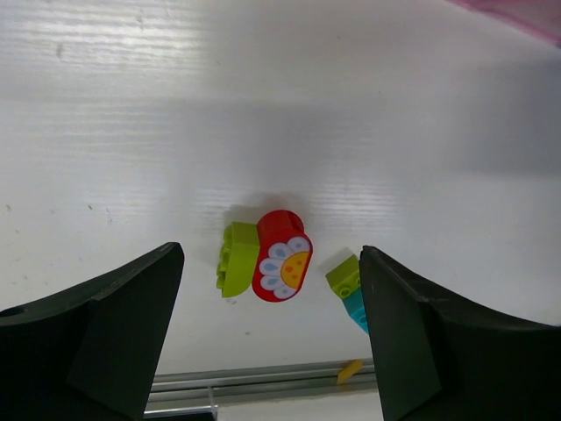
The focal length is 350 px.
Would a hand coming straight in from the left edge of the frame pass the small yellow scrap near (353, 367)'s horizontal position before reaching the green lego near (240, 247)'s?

no

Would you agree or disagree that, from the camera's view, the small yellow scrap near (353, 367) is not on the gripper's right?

disagree

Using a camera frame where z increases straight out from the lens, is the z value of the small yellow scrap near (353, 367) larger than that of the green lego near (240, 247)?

yes

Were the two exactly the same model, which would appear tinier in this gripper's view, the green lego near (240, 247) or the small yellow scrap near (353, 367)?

the small yellow scrap

